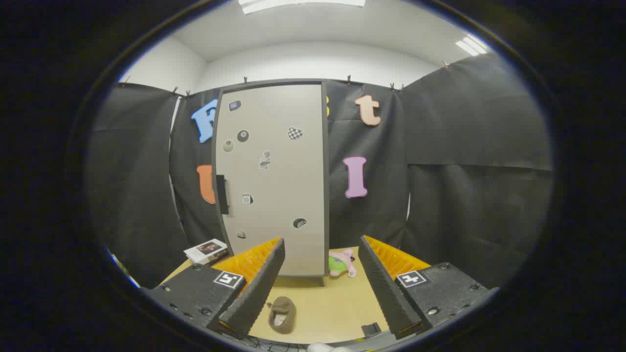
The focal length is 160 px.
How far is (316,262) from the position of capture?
525 mm

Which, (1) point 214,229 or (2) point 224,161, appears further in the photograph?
(1) point 214,229

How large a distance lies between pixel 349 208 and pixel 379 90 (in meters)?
1.064

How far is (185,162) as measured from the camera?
870 millimetres

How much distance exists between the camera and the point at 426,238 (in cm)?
85.7

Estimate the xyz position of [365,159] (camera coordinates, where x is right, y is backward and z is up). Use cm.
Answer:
(31.5, -102.6, 17.3)

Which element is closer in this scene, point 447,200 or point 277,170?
point 277,170

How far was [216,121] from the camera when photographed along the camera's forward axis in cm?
43.2

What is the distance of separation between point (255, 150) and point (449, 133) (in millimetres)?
983

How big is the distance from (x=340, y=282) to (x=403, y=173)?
0.928 meters

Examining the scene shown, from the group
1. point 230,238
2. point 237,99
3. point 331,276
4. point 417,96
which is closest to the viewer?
point 237,99

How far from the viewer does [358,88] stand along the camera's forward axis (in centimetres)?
98.6

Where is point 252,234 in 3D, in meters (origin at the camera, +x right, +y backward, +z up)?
(-0.229, -0.498, -0.210)

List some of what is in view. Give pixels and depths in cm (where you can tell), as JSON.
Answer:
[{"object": "small box", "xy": [206, 251], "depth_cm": 62.8}, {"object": "cabinet", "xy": [274, 181], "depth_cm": 47.2}, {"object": "wooden table", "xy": [337, 303]}, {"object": "brown shoe", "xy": [282, 315]}, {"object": "dark handle", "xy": [222, 194], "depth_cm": 46.8}]

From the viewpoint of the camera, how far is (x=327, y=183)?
19.02 inches

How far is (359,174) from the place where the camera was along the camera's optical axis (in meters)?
1.030

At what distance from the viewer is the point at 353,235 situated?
1101 millimetres

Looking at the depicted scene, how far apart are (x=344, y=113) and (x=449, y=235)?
1.142m
